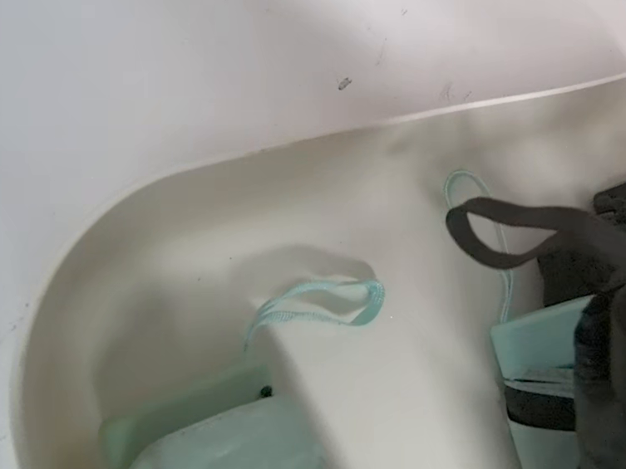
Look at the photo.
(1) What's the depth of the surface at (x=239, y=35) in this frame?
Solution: about 26 centimetres
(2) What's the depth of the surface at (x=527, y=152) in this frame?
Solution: about 31 centimetres
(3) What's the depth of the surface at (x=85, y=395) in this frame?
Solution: about 20 centimetres
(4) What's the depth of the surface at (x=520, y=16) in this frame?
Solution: about 35 centimetres
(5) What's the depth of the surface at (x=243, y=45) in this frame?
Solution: about 26 centimetres
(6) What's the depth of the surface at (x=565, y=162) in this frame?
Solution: about 32 centimetres
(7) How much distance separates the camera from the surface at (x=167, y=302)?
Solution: about 22 centimetres
